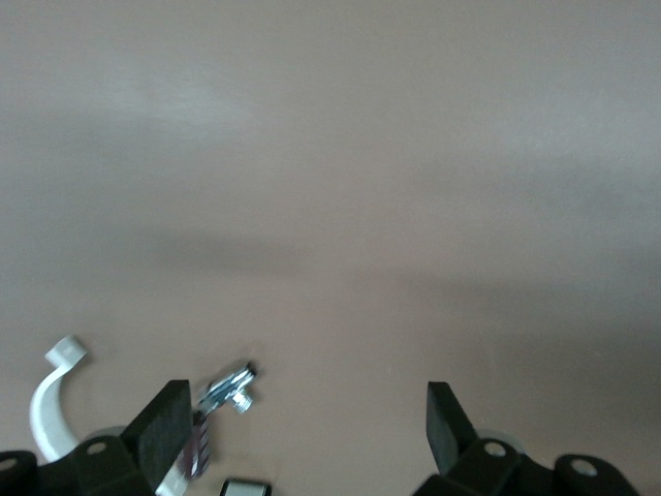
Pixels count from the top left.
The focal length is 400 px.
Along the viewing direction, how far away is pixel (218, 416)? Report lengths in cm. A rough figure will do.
approximately 40 cm
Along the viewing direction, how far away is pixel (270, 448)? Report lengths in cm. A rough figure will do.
approximately 40 cm
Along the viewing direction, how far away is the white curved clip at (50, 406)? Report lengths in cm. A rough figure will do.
approximately 40 cm
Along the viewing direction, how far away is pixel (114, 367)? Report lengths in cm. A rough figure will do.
approximately 39 cm
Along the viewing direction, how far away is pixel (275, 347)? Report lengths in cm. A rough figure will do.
approximately 37 cm
